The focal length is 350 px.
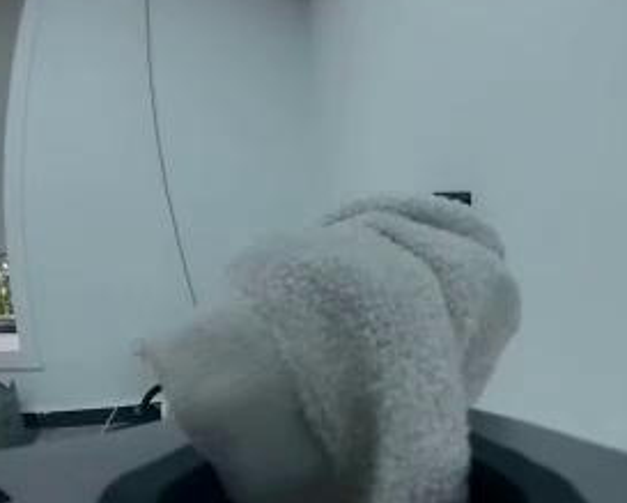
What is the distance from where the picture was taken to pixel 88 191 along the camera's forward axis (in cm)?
151.9

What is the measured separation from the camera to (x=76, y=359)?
5.130 ft

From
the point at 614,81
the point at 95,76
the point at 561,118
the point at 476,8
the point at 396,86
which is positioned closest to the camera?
the point at 614,81

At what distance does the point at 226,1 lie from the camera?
5.217ft

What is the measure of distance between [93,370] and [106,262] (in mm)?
560

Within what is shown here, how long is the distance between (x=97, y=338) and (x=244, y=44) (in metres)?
1.681

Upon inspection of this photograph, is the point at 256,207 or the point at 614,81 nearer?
the point at 614,81

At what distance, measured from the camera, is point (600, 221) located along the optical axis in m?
0.504

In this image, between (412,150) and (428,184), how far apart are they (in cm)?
13.1

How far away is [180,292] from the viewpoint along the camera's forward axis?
171.7 centimetres

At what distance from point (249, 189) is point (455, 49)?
121.9cm

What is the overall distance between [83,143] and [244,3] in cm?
110.6

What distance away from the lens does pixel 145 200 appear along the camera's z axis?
1618 mm

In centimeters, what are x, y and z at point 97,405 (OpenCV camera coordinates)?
(-113.0, 80.4, 160.8)

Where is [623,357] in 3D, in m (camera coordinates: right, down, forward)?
(0.551, 0.201, 0.475)

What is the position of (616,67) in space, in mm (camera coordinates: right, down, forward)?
(524, -318, 425)

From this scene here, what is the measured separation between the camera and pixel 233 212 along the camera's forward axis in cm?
174.5

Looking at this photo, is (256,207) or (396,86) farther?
(256,207)

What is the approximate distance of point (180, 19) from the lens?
5.048ft

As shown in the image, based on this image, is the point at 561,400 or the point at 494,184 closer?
the point at 561,400

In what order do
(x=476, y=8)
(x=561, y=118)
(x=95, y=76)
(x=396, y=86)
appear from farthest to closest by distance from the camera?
(x=95, y=76), (x=396, y=86), (x=476, y=8), (x=561, y=118)

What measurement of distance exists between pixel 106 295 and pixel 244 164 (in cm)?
94.9

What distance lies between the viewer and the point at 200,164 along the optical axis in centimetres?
167.3
